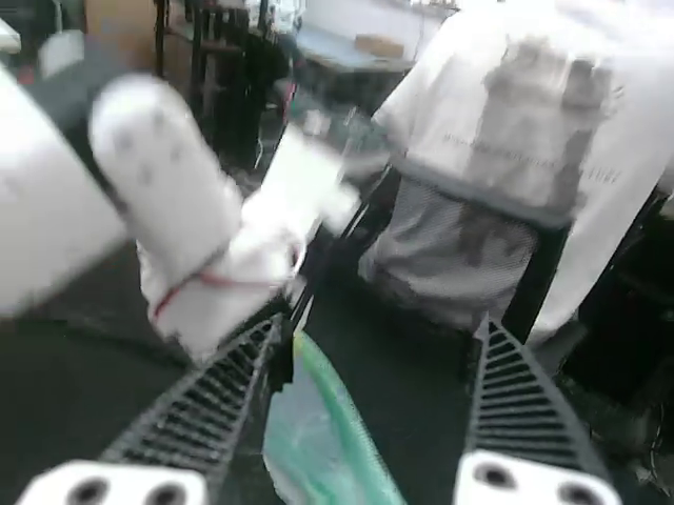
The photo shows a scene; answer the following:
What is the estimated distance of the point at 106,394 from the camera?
0.41 m

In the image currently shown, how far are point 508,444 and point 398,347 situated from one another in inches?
18.34

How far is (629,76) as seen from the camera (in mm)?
509

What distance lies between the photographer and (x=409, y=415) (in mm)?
462

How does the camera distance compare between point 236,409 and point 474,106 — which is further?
point 474,106

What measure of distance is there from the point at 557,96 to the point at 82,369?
1.856ft

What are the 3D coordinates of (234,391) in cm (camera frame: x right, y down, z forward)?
(-2.0, 2.9, 9.7)

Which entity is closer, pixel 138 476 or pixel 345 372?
pixel 138 476

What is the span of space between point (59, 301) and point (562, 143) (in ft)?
1.89

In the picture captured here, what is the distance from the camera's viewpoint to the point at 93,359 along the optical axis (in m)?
0.44

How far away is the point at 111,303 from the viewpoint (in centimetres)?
50.1

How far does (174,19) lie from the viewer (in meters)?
2.11

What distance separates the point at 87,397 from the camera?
1.327 ft

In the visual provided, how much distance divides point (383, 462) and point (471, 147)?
392 millimetres

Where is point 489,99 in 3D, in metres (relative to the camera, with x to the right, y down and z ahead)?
(0.191, -0.178, 0.580)

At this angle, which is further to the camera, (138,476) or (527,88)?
(527,88)

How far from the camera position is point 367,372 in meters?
0.49
